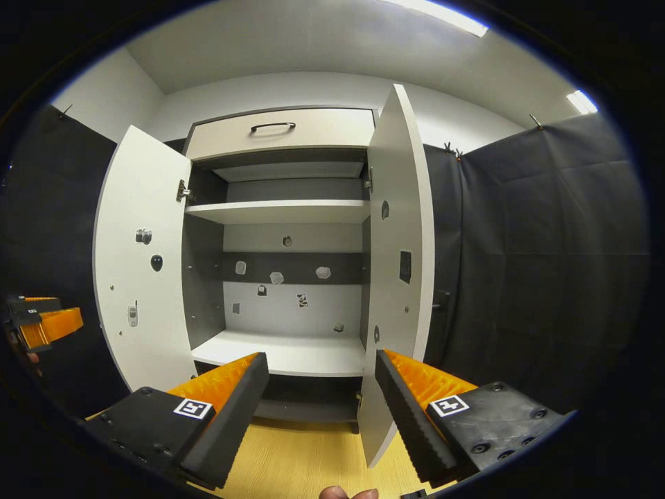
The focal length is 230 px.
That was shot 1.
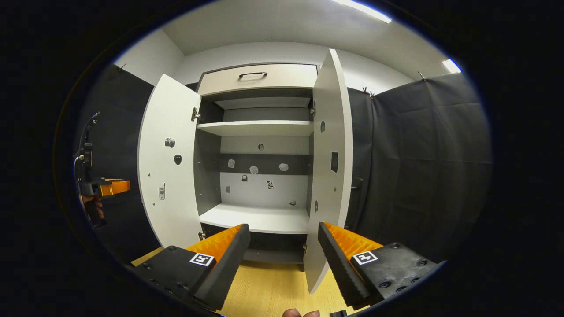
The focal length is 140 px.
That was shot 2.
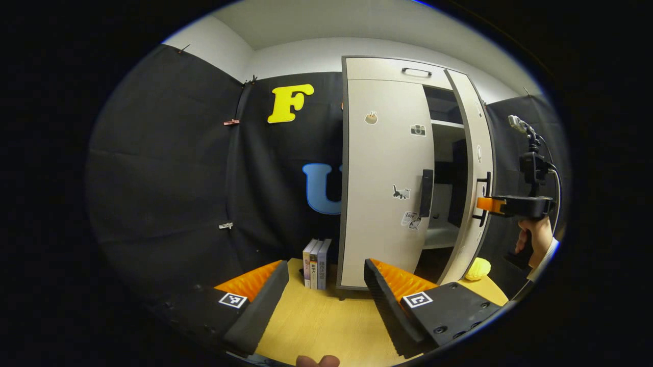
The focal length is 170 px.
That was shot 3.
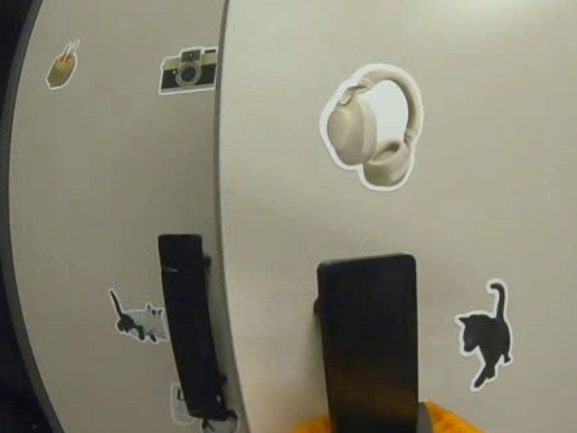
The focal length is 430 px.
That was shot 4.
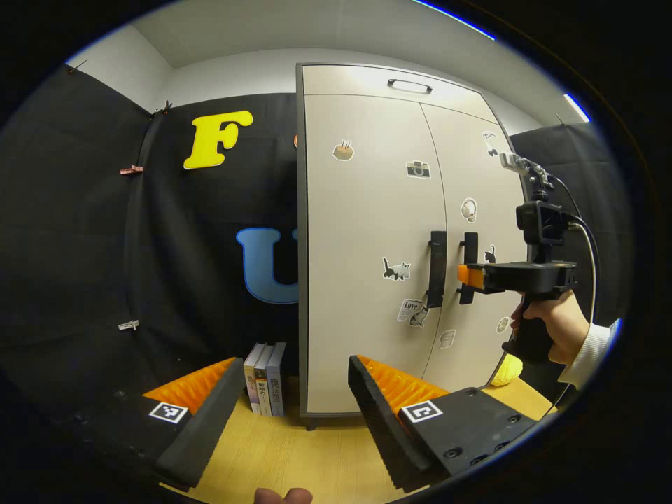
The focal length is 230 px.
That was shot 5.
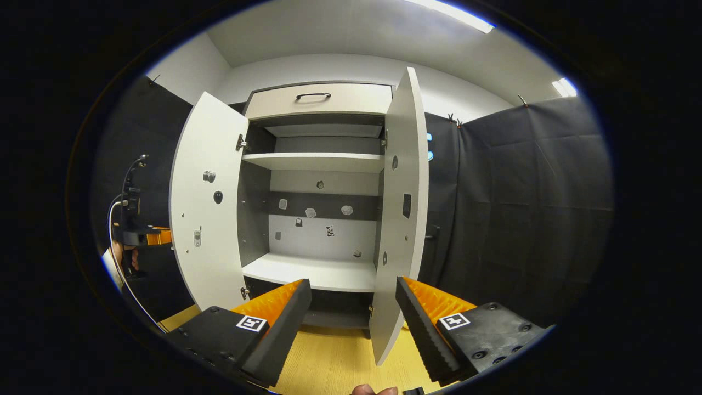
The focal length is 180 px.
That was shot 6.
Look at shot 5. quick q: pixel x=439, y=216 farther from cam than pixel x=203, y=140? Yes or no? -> No
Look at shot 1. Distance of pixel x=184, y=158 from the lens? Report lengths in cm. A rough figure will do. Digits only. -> 45
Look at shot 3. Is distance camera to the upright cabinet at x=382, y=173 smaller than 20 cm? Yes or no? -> No
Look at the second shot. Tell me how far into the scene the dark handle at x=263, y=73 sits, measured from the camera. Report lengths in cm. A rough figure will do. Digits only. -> 48
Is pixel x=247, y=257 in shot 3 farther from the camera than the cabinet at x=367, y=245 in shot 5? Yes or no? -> Yes
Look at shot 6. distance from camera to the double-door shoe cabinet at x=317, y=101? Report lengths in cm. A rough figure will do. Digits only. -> 50
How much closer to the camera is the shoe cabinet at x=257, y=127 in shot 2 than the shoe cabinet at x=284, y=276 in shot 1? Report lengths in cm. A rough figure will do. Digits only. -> 23
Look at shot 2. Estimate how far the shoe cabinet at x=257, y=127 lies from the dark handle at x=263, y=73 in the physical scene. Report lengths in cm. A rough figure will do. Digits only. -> 27
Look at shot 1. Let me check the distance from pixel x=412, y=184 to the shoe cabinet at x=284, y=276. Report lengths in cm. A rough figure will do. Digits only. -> 65
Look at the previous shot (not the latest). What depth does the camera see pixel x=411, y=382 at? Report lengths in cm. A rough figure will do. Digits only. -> 10
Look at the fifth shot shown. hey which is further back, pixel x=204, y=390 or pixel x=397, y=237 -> pixel x=397, y=237
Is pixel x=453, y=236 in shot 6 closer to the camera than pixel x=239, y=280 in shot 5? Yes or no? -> No
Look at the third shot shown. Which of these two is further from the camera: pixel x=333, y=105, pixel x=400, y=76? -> pixel x=333, y=105
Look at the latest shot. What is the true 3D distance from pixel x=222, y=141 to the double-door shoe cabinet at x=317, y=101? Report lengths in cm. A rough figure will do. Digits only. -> 34
